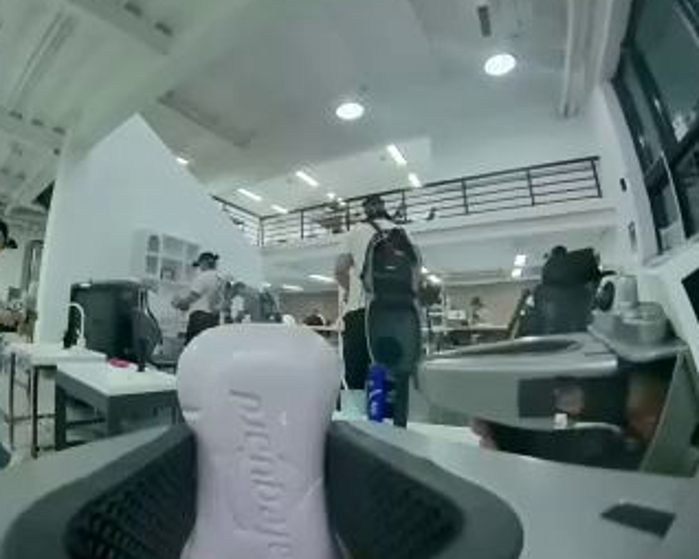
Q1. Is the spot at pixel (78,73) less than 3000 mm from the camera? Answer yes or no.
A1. yes

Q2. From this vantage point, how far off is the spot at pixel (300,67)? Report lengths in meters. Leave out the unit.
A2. 5.308

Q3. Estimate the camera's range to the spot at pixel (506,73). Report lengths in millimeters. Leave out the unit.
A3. 5496

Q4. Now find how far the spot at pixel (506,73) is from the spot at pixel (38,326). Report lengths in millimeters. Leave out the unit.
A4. 7714

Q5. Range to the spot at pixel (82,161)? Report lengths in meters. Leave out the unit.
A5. 2.255

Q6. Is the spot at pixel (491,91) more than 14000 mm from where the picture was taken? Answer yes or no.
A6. no

